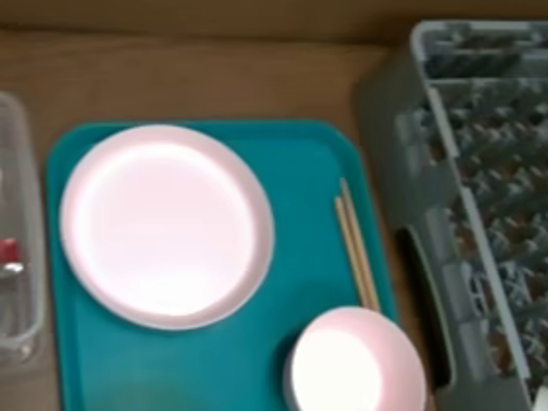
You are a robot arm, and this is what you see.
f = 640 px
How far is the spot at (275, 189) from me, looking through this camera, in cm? 61.1
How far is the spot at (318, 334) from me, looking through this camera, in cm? 55.0
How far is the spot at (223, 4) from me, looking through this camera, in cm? 61.0
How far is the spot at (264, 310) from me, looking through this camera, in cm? 56.2
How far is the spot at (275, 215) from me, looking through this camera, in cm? 60.2
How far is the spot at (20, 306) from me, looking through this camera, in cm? 47.9
